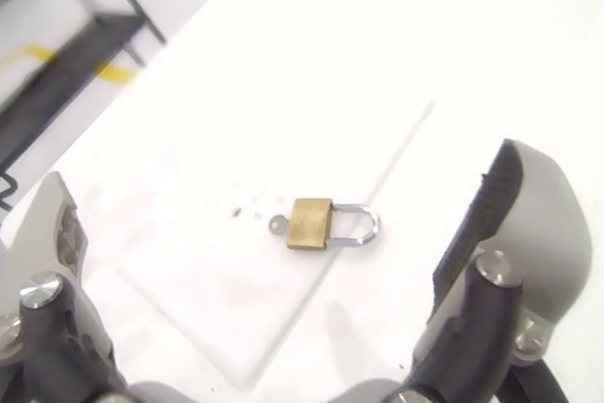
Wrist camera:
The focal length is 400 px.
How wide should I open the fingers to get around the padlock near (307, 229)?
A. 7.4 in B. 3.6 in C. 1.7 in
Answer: C
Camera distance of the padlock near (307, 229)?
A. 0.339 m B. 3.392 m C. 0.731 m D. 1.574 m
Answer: A
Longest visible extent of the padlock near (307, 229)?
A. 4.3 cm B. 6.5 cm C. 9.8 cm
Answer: C
